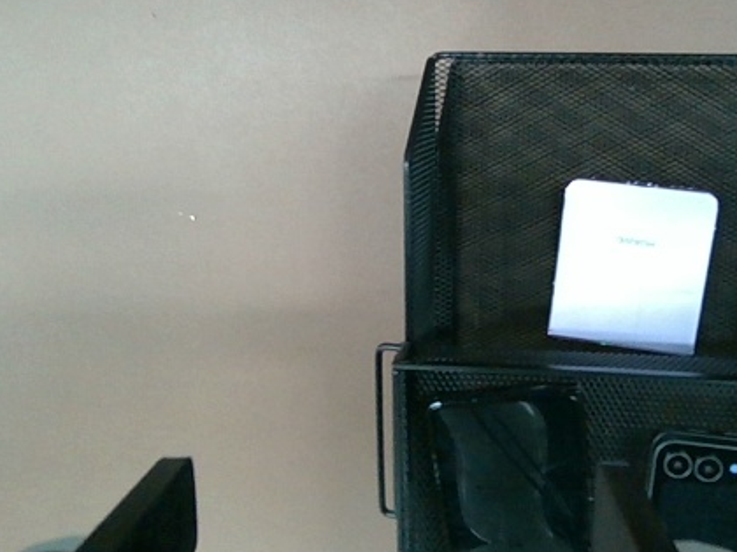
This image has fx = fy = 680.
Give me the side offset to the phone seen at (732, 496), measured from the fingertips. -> right 138mm
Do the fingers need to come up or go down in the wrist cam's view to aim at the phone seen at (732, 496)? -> down
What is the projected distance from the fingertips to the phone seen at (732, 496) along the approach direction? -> around 126mm
